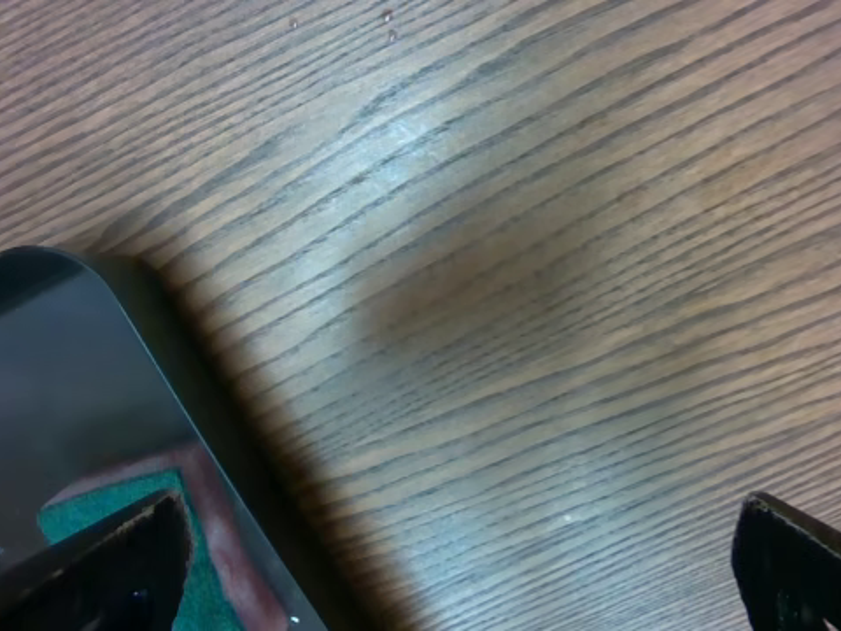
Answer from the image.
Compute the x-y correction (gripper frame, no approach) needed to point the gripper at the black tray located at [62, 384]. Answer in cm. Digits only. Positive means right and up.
-15.4, -4.4
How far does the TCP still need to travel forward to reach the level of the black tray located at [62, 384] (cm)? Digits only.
11.3
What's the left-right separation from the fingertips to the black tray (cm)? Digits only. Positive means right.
-15.4
